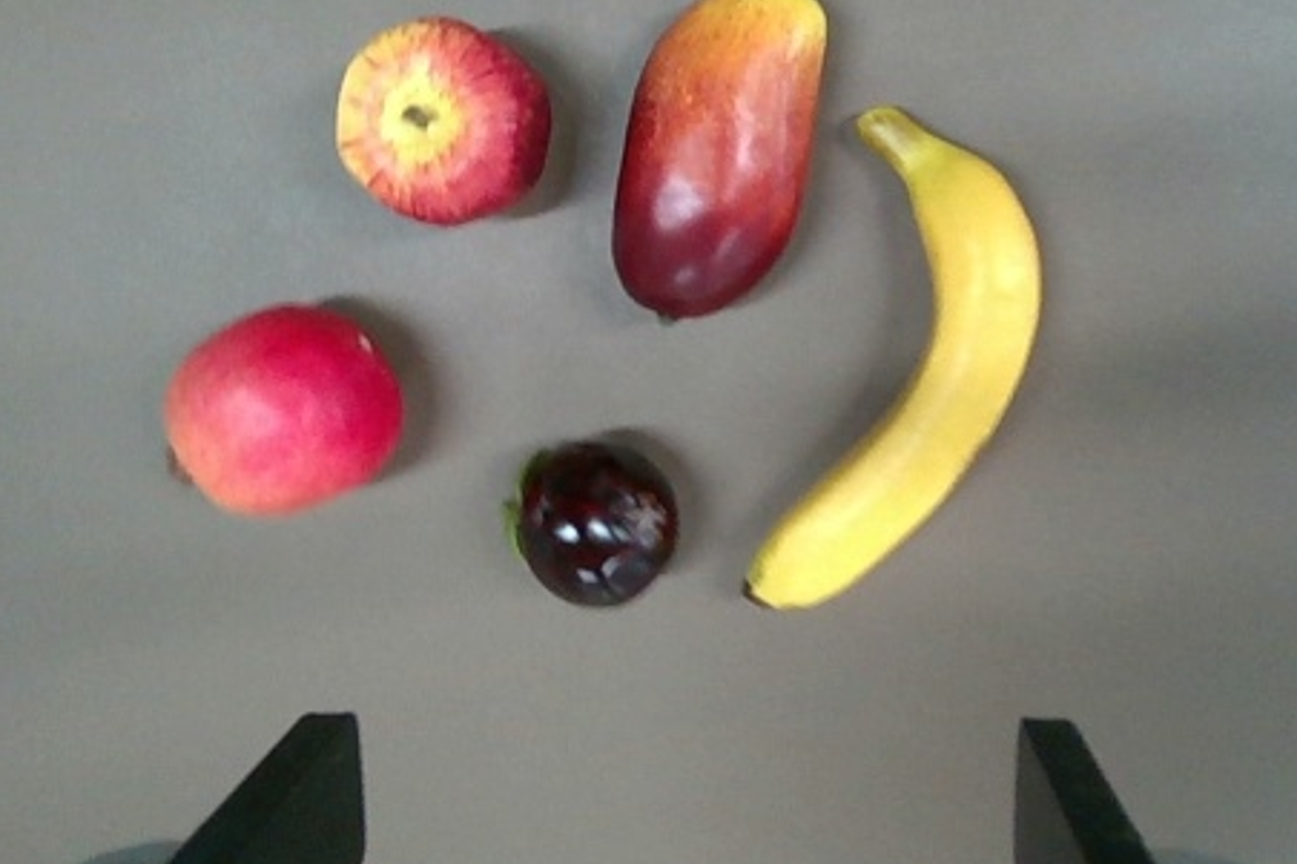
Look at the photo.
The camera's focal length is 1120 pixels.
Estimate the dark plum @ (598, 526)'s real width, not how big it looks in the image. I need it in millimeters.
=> ~61mm
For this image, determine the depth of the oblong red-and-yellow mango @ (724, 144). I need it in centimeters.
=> ~37cm
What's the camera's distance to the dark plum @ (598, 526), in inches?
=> ~16in
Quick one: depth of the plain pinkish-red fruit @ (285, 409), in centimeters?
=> ~38cm
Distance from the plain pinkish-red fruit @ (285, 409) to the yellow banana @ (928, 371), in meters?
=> ~0.22m
